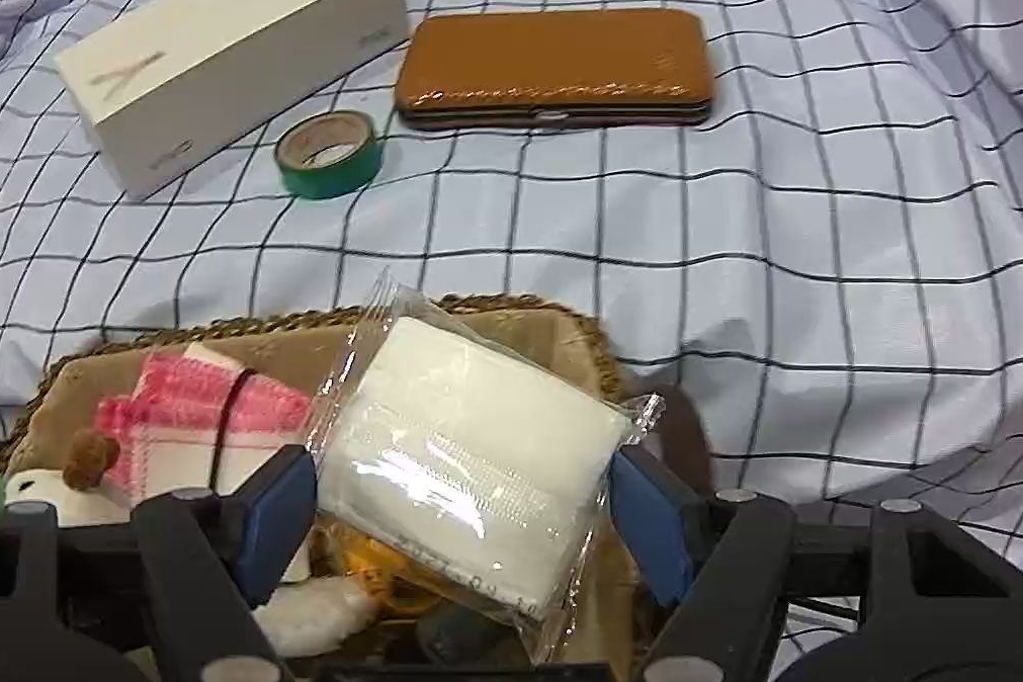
Q: Held at the same distance in front of a wrist camera, which would block less of the view, the green tape roll or the white box @ (185, 73)?
A: the green tape roll
Q: To move the view from the green tape roll over to the brown wallet, should the camera pan right or left?
A: right
Q: If x increases rightward in the image, is the image x of the green tape roll minus the image x of the brown wallet negative or positive?
A: negative
Q: Compared with the white box @ (185, 73), is the green tape roll the object that calls for a narrower grip from the robot hand?
A: yes
Q: To spot the white box @ (185, 73) near the end of an edge-to-edge sweep of the photo, should the sweep begin at the right or left edge?
A: right
